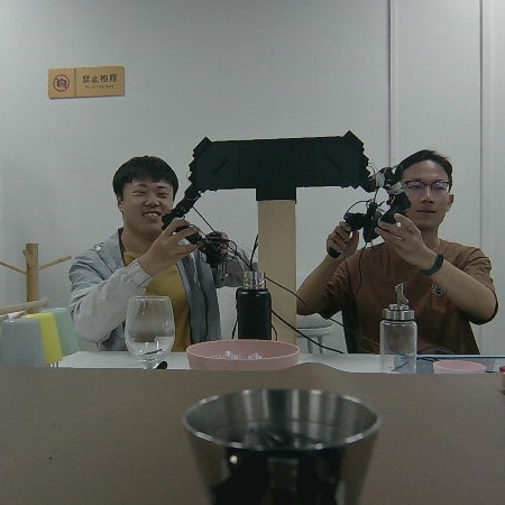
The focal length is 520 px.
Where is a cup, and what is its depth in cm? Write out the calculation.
Pixel: (283, 455)
Edge pixels: (196, 464), (367, 464)
Apparent size = 367 − 196 = 171 px
Real size ≈ 7.8 cm
Distance = focal length × real size ÷ apparent size = 520 × 7.8 ÷ 171 = 23.7 cm
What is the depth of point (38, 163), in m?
2.701
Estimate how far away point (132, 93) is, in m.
2.655
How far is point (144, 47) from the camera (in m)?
2.645
